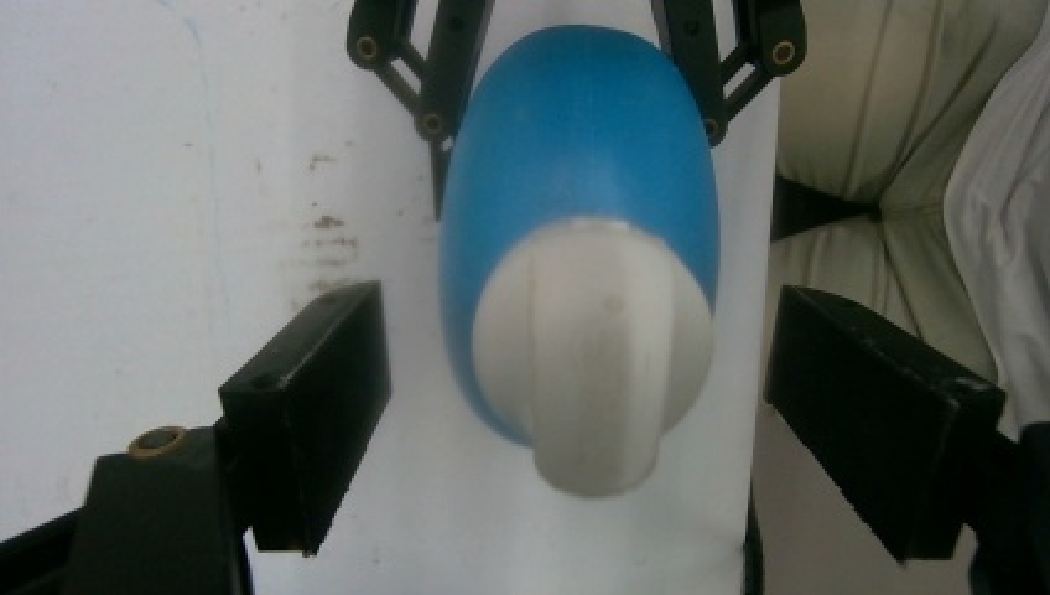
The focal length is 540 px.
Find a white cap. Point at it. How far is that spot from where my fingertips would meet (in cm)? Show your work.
Where the fingertips would meet: pixel (571, 333), depth ≈ 11.4 cm
White cap: pixel (593, 360), depth ≈ 7.3 cm
Forward = object depth - fingertip depth = 7.3 - 11.4 = -4.1 cm
Right of the fingertips ≈ 0.0 cm
Down from the fingertips ≈ 0.1 cm
Straight-line distance = sqrt(forward^2 + right^2 + down^2) = sqrt((-4.1)^2 + 0.0^2 + 0.1^2) = 4.1 cm
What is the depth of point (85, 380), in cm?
31.1
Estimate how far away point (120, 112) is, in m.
0.286
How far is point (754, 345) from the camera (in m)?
0.297
